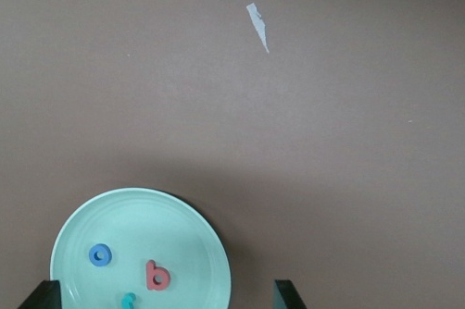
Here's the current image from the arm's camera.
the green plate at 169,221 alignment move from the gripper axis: left by 0.01 meters and down by 0.03 meters
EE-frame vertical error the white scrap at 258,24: up by 0.18 meters
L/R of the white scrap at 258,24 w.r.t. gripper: right
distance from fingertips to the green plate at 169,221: 0.23 meters
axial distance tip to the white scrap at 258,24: 0.22 meters
